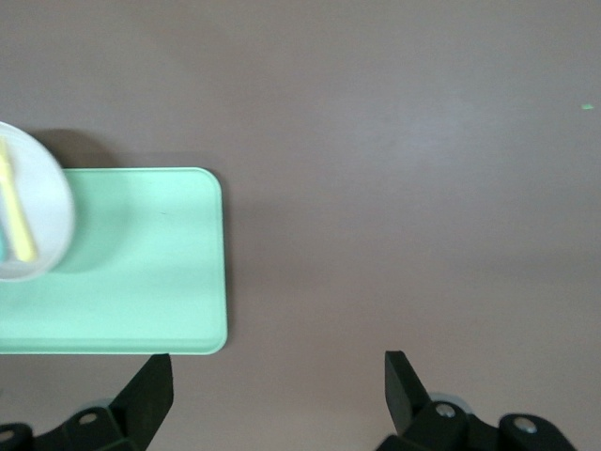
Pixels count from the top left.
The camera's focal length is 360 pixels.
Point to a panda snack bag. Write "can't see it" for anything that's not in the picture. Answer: can't see it
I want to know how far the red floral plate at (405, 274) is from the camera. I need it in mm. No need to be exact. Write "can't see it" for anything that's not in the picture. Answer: can't see it
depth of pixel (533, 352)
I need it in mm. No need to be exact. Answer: 517 millimetres.
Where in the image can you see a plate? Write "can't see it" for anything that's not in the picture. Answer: (43, 216)
